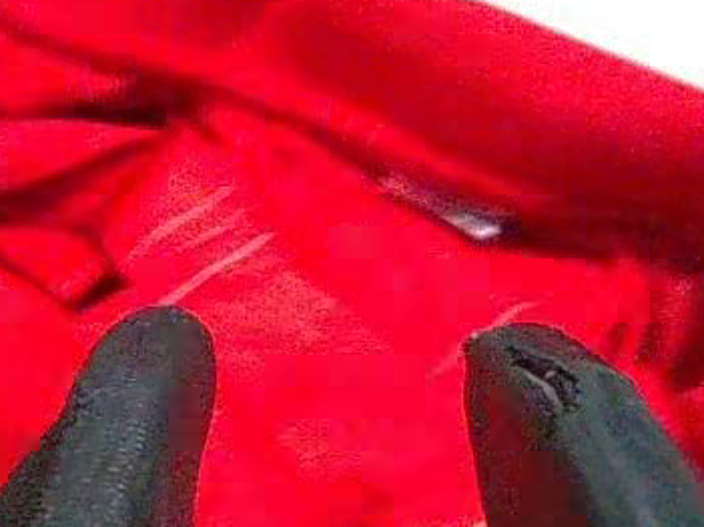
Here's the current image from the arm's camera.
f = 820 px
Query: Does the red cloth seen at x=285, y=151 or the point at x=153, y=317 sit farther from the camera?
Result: the red cloth seen at x=285, y=151
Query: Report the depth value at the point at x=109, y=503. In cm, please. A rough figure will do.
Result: 6 cm
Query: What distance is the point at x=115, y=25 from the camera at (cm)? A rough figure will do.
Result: 18 cm
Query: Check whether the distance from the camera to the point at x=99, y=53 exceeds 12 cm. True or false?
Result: true
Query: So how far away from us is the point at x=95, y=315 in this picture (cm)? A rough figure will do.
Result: 17 cm
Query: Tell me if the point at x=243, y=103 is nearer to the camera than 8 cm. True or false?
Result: false
